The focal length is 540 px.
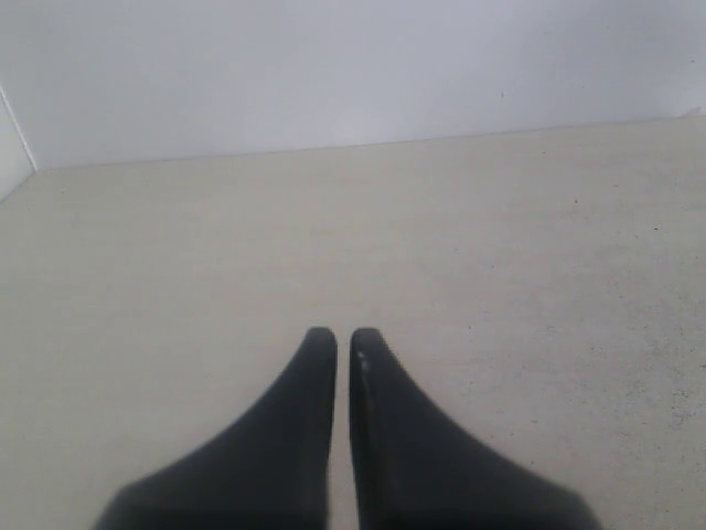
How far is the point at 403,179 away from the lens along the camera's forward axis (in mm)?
579

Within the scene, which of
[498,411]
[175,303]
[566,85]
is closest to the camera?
[498,411]

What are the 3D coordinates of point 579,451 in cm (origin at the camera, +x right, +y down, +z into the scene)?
(12.1, 11.1, 29.0)

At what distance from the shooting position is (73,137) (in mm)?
668

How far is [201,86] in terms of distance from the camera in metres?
0.639

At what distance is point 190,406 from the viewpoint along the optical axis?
34.8 cm

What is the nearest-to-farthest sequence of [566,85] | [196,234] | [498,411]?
[498,411]
[196,234]
[566,85]

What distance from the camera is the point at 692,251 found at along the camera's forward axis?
1.350 ft

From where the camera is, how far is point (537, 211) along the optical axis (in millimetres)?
489

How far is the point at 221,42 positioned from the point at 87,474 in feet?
1.521

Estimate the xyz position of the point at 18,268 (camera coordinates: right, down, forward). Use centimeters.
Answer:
(-31.2, 2.7, 51.5)

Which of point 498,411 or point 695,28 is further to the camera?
point 695,28

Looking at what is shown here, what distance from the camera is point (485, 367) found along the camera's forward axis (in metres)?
0.346

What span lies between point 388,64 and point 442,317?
355 mm

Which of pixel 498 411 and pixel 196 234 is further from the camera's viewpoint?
pixel 196 234

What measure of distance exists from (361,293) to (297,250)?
3.55 inches

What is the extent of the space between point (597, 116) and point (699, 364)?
1.407 feet

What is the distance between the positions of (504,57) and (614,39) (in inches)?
4.86

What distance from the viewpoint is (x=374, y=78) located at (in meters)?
0.640

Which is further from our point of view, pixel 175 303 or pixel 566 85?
pixel 566 85

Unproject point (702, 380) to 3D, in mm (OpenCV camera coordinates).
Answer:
(202, 81, 316)

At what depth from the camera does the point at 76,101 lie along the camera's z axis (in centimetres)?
64.4

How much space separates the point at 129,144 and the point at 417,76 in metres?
0.360
